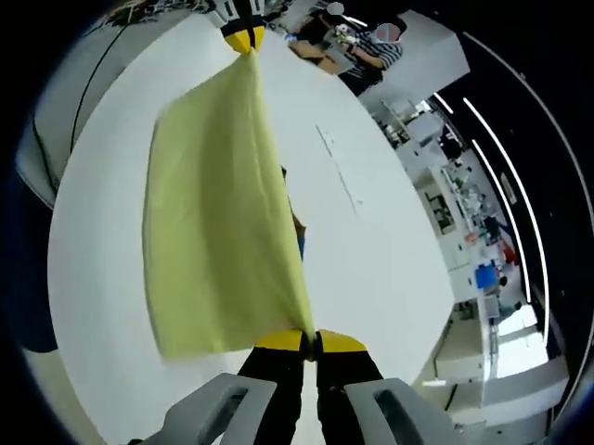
- the depth at the table at (381, 269)?
- 376 mm
- Estimate the distance that separates the point at (156, 216) and the table at (381, 269).
- 389 mm
- Work out how far the point at (209, 354) is from the camera's viewpoint.
- 160 mm
- Which is further into the scene, the point at (400, 308) or the point at (419, 177)?
- The point at (419, 177)
- How far from the camera would you say the point at (307, 261) is?
- 285 mm
- Checking: how far is the point at (410, 264) from the point at (400, 308)?
- 139 mm
- i need the depth for the point at (156, 216)
- 168 mm
